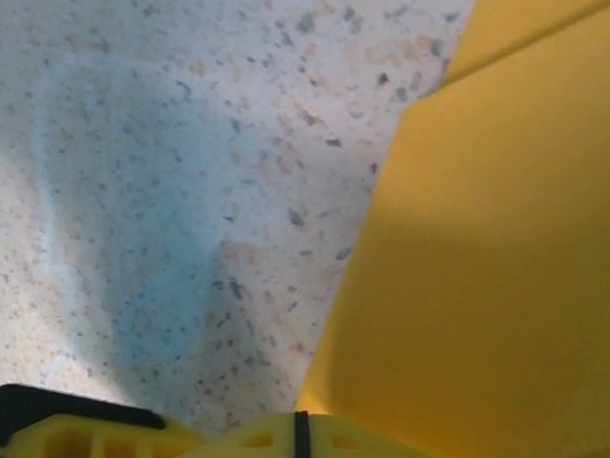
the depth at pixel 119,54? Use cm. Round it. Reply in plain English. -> Roughly 13 cm from the viewpoint.
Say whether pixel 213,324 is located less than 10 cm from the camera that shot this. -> no
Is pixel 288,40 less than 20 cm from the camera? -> yes
